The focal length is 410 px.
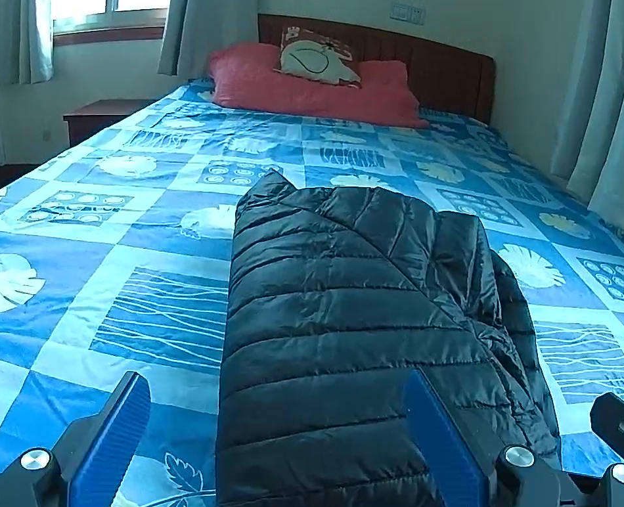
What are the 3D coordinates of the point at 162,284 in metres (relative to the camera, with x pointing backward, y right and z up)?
(-0.424, -0.166, -0.033)

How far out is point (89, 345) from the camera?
0.322 meters

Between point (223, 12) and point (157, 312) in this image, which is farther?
point (223, 12)

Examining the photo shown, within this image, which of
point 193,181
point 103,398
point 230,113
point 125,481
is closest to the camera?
point 125,481

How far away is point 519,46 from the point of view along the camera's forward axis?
1.453m

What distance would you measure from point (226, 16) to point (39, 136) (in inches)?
50.68

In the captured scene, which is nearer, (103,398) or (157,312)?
(103,398)

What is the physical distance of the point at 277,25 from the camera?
162.5 cm

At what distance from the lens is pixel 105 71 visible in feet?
5.682

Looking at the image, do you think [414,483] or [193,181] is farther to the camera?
[193,181]

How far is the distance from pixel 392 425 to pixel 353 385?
0.121ft

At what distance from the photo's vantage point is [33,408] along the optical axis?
249 millimetres

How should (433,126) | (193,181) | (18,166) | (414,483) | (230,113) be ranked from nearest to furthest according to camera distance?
(414,483), (193,181), (230,113), (433,126), (18,166)

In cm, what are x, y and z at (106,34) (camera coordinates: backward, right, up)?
(-166.0, -103.8, 116.2)

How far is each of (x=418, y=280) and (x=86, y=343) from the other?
30.5 centimetres

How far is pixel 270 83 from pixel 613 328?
4.385ft

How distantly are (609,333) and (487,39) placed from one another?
175.3 cm

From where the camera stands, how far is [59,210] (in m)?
0.537

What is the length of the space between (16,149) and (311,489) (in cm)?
258.1

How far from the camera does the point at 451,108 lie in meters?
1.771

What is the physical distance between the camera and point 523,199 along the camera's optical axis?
0.922 meters

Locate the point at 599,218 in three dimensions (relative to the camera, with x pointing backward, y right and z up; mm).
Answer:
(-880, 781, 103)

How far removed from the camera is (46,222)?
1.624 ft
